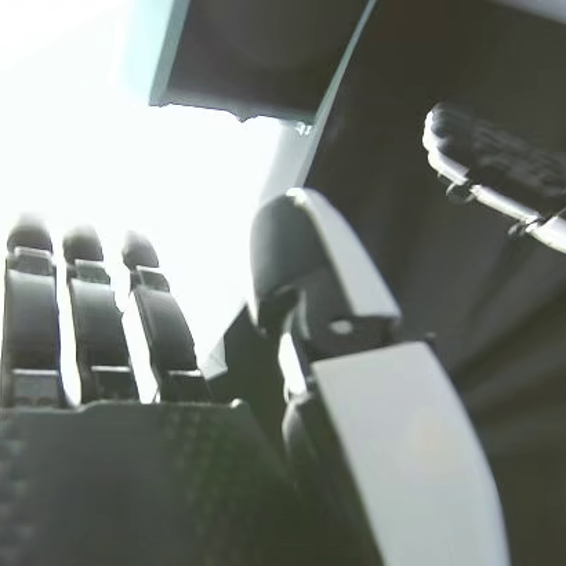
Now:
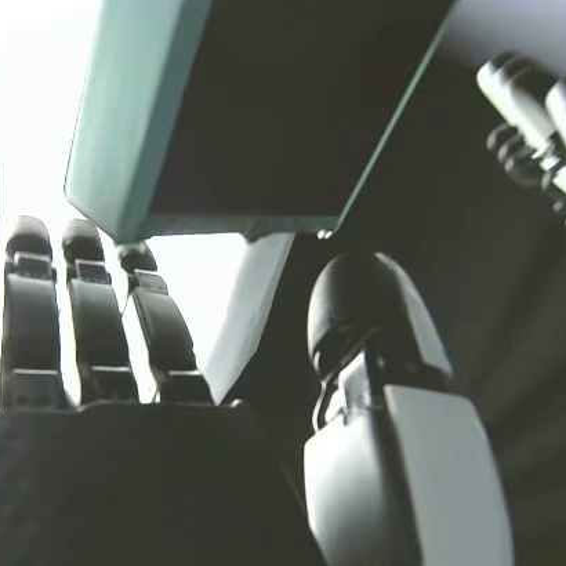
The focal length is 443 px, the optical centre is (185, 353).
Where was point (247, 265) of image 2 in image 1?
[268, 183]
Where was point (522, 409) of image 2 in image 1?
[520, 335]
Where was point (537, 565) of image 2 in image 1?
[524, 484]
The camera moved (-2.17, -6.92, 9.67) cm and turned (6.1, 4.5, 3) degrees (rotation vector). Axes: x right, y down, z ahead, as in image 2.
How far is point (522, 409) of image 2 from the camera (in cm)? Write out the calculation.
In image 1: (520, 335)
Lens distortion: too large to triangulate
Depth ≈ 68.0 cm
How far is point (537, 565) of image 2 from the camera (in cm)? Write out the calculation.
In image 1: (524, 484)
Lens distortion: too large to triangulate
Depth ≈ 74.4 cm
